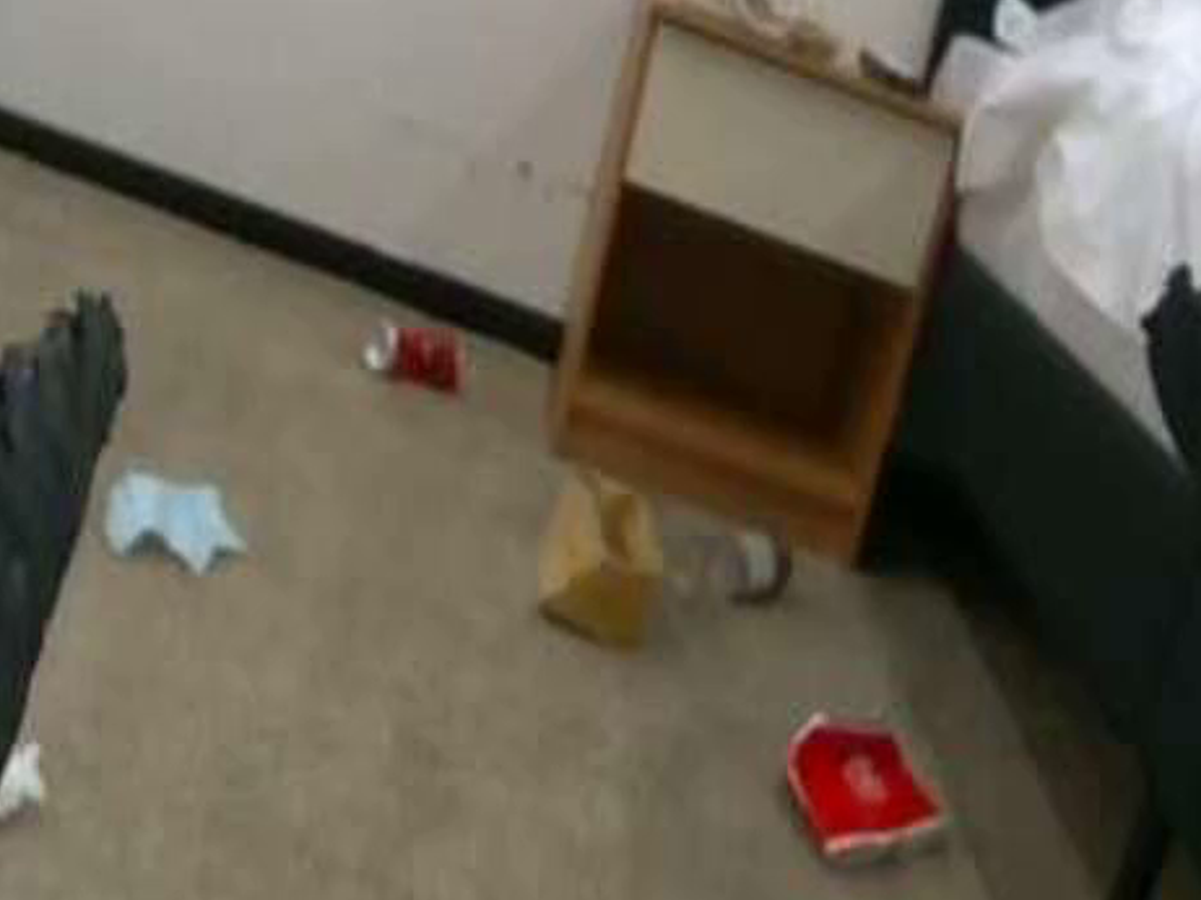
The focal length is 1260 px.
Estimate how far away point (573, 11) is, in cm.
176.3
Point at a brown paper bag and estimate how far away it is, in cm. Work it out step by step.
Pixel: (601, 565)
Edge pixels: (582, 631), (626, 486)
Size in the image = √((626 - 582)² + (631 - 486)²) = 152 px
True size ≈ 15.5 cm
Depth = focal length × true size / size in the image = 1260 × 15.5 / 152 = 128.5 cm
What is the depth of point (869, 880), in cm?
103.4
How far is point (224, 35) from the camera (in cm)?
178.1
